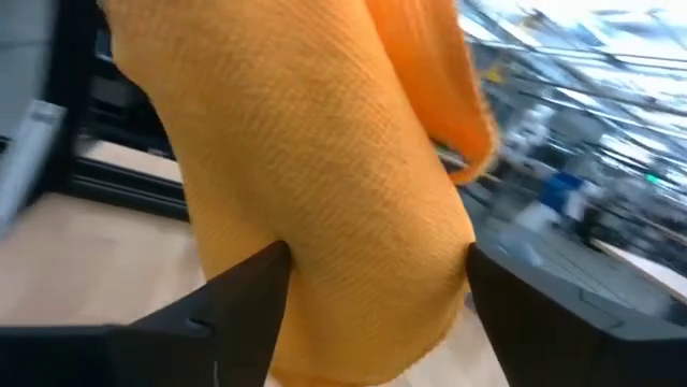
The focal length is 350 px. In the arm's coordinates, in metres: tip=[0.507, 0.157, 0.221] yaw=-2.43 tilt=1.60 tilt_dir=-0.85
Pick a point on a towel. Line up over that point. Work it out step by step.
Towel: at (321, 184)
Where the gripper would land: (381, 254)
Offset right in the image ≈ -0.026 m
Offset up in the image ≈ -0.009 m (measured parallel to the ground, though from here the point appears above the landing spot)
Image right, in the arm's axes = (cos(yaw), sin(yaw)) = (cos(-2.43), sin(-2.43)) = (-0.757, -0.653)
Image up, in the arm's axes = (-sin(yaw), cos(yaw)) = (0.653, -0.757)
Move = offset right × image right + offset up × image up = -0.026 × (-0.757, -0.653) + (-0.009) × (0.653, -0.757) = (0.014, 0.024) m
New position = tip + move = (0.507, 0.157) + (0.014, 0.024) = (0.521, 0.181) m
Length of the move = √(0.014² + 0.024²) = 0.028 m
Lined up already (within 0.02 m)? 0.028 ≥ 0.02, so no
